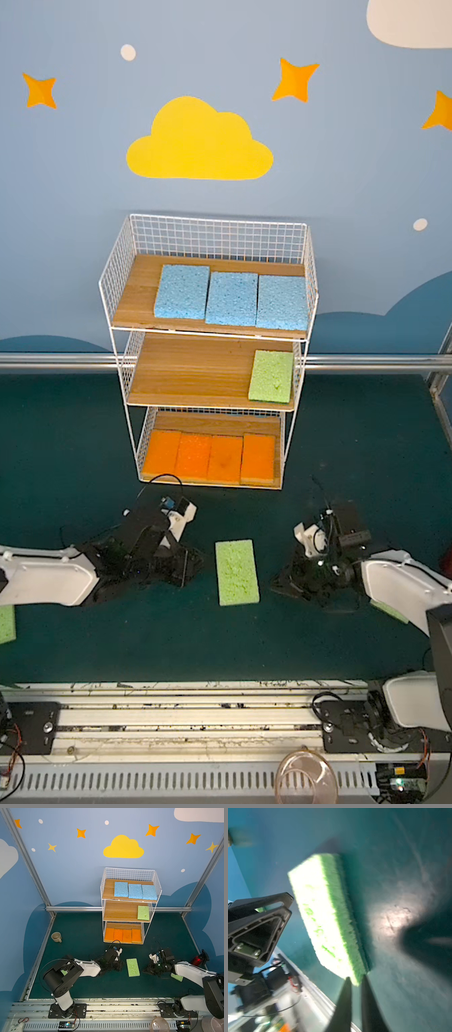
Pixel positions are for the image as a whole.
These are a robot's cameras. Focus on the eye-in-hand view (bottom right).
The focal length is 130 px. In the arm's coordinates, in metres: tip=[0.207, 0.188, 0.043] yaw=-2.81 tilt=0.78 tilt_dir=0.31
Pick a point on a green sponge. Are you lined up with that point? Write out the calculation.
Green sponge: at (327, 917)
Going straight down, the gripper lands at: (382, 952)
Gap right in the image ≈ -0.045 m
Gap up in the image ≈ 0.026 m
Image right, in the arm's axes = (cos(yaw), sin(yaw)) = (cos(-2.81), sin(-2.81)) = (-0.946, -0.326)
Image up, in the arm's axes = (-sin(yaw), cos(yaw)) = (0.326, -0.946)
Move = gap right * image right + gap up * image up = -0.045 * (-0.946, -0.326) + 0.026 * (0.326, -0.946) = (0.051, -0.010) m
New position = tip + move = (0.207, 0.188) + (0.051, -0.010) = (0.258, 0.178) m
Length of the move = sqrt(0.051^2 + (-0.010)^2) = 0.052 m
Lined up (within 0.02 m)? 0.052 >= 0.02, so no
